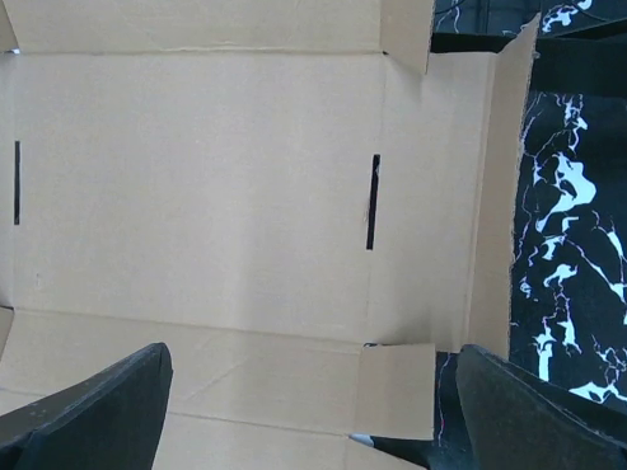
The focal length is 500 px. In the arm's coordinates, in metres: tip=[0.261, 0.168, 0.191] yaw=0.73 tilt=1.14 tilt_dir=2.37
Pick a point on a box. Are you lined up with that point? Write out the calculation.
Box: at (246, 178)
Going straight down, the gripper lands at: (361, 393)
Offset right in the picture ~ -0.069 m
Offset up in the picture ~ 0.138 m
Picture right, in the arm's axes = (cos(yaw), sin(yaw)) = (cos(0.73), sin(0.73)) = (0.745, 0.667)
Picture up, in the arm's axes = (-sin(yaw), cos(yaw)) = (-0.667, 0.745)
Move = offset right * picture right + offset up * picture up = -0.069 * (0.745, 0.667) + 0.138 * (-0.667, 0.745) = (-0.143, 0.057) m
New position = tip + move = (0.261, 0.168) + (-0.143, 0.057) = (0.118, 0.225) m
Distance to move = sqrt((-0.143)**2 + 0.057**2) = 0.154 m
Lined up (within 0.02 m)? 0.154 >= 0.02, so no
